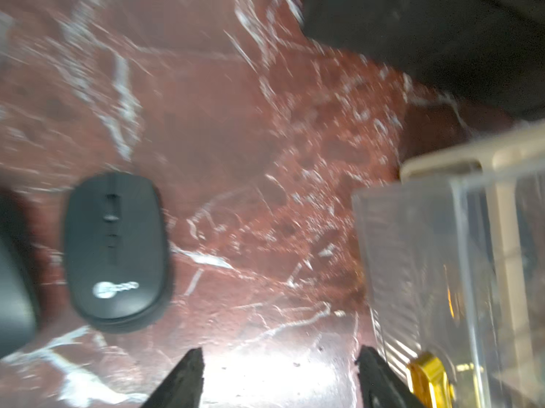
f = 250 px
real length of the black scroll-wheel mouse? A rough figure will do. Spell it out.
ninety-five millimetres
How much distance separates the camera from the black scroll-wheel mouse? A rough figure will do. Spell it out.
one hundred fifty millimetres
